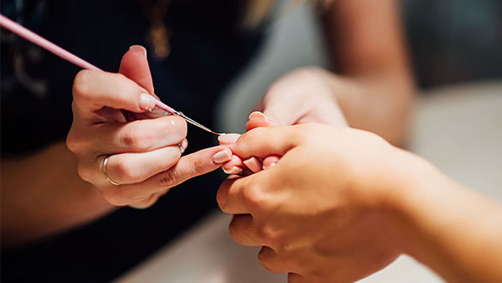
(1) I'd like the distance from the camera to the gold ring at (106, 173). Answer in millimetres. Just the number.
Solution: 445
